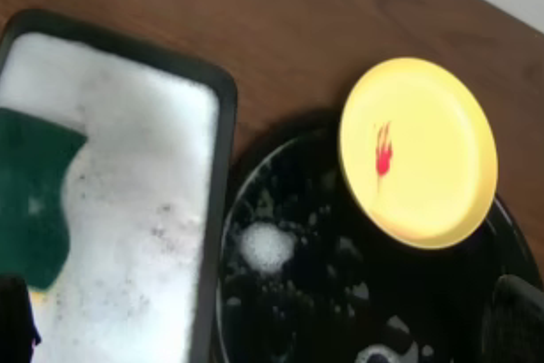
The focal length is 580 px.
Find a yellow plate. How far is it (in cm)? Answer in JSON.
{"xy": [415, 130], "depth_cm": 58.2}
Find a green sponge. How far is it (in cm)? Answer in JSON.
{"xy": [16, 243], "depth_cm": 36.7}
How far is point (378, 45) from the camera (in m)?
0.645
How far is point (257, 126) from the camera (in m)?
0.526
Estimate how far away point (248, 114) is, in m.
0.527
